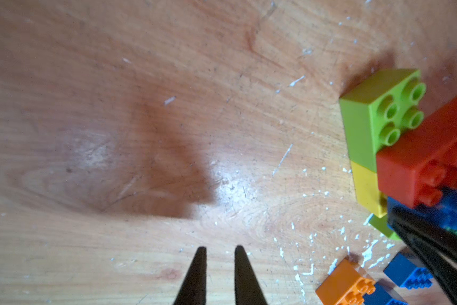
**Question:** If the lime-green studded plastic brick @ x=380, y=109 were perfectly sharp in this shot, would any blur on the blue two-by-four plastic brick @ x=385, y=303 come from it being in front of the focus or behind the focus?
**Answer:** behind the focus

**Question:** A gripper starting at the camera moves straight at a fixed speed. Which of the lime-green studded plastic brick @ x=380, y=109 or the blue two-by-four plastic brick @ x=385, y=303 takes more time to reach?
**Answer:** the blue two-by-four plastic brick

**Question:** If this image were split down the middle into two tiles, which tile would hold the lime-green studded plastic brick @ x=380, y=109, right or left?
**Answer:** right

